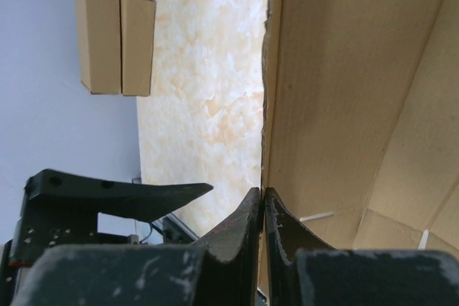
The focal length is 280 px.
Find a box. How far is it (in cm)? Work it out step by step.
Pixel: (115, 21)
Edge pixels: (79, 48), (152, 48)
Span in pixels = 152 − 79 = 73 px
Physical span ≈ 12.8 cm
Distance = focal length × physical span / span in pixels = 280 × 12.8 / 73 = 49.1 cm
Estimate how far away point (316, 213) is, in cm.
21.4
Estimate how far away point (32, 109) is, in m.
0.551
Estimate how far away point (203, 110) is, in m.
0.427
